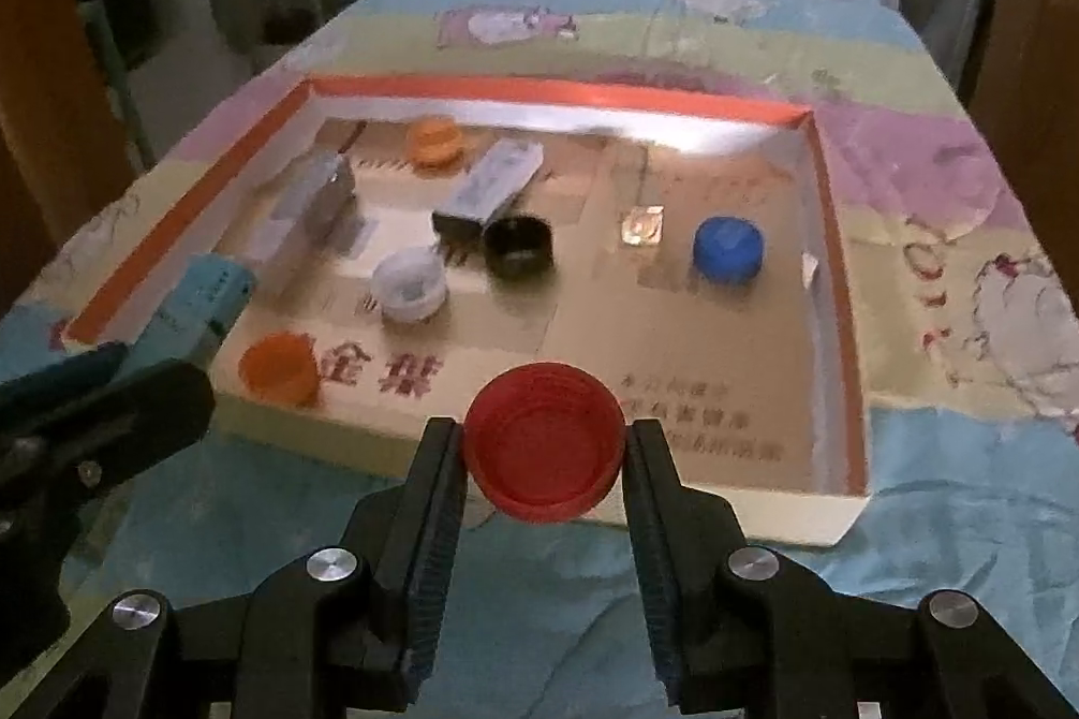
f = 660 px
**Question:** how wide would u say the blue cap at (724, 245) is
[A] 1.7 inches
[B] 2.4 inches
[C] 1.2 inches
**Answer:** [C] 1.2 inches

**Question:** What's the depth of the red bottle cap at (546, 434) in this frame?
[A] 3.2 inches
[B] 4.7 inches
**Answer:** [B] 4.7 inches

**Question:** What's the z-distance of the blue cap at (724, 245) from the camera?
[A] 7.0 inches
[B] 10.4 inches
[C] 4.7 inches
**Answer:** [B] 10.4 inches

